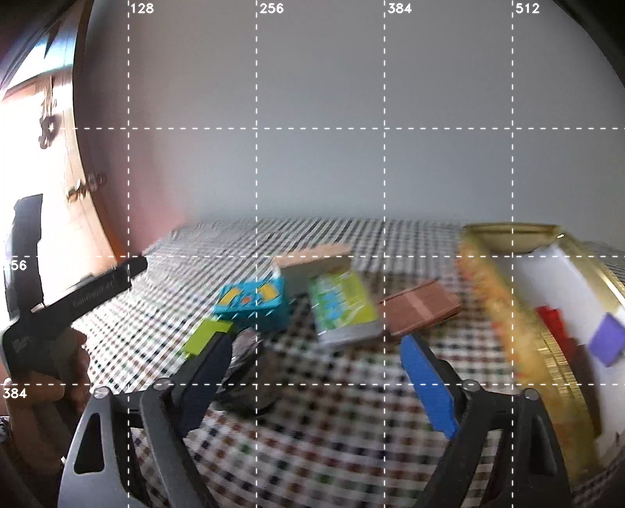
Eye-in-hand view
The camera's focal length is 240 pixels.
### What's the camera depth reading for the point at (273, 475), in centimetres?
about 12.8 cm

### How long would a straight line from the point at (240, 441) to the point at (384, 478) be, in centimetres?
about 11.3 cm

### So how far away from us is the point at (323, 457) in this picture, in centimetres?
about 13.8 cm

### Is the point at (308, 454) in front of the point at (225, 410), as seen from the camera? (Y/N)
Y

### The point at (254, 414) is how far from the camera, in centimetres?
about 17.5 cm

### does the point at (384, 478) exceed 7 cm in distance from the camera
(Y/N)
Y

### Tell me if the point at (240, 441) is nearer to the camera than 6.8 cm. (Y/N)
N

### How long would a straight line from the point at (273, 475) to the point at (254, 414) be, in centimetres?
about 5.7 cm

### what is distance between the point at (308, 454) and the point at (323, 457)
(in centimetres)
about 1.1 cm

